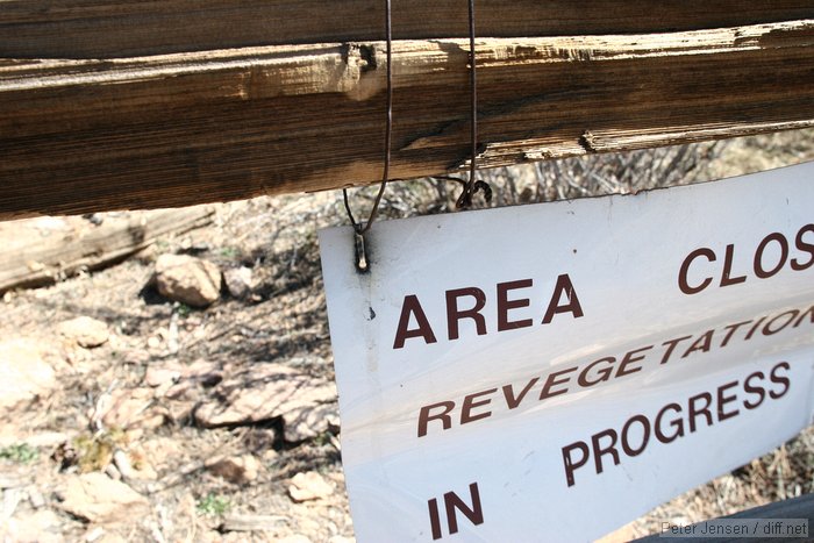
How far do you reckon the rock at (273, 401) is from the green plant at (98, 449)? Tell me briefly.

Roughly 0.5 metres in a straight line.

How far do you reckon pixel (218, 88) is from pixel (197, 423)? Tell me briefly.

Roughly 1.8 metres in a straight line.

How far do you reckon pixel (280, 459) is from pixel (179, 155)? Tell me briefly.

Roughly 1.6 metres in a straight line.

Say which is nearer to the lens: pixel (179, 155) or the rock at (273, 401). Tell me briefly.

That's pixel (179, 155).

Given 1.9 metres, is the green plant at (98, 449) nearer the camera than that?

No.

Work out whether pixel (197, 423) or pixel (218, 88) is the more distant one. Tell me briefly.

The more distant is pixel (197, 423).

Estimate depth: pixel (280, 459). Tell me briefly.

Around 3.4 metres.

